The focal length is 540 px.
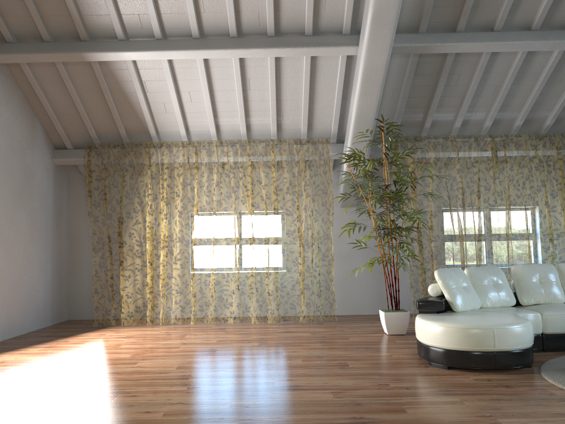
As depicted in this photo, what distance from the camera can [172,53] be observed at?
6.06 metres

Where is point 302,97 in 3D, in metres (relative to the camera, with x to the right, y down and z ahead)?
(0.26, -1.50, 7.11)

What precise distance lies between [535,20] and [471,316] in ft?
11.5

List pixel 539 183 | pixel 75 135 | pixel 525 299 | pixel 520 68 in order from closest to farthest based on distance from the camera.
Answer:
pixel 525 299 < pixel 520 68 < pixel 75 135 < pixel 539 183

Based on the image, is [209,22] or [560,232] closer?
[209,22]

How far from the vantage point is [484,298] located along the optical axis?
5391 millimetres

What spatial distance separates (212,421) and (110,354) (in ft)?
8.28

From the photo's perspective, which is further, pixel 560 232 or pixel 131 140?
pixel 560 232

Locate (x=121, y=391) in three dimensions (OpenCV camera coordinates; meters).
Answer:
(-1.15, 1.28, 3.86)

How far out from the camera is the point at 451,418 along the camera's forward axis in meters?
3.13

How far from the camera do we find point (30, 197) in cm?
709

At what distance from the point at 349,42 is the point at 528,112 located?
294 cm

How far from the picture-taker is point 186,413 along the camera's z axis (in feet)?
10.8

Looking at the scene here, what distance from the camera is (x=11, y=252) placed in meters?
6.56

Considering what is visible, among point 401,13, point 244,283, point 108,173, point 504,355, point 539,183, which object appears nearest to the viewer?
point 504,355

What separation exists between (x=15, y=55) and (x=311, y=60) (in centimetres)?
340

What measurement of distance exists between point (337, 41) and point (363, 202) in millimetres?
3023

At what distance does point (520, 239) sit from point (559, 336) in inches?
283

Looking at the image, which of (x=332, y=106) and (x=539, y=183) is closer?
(x=332, y=106)

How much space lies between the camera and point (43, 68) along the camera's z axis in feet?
21.5

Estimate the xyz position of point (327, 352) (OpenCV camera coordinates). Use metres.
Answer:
(0.44, 1.35, 5.22)

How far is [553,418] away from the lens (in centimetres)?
311

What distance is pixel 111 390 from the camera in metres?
3.91
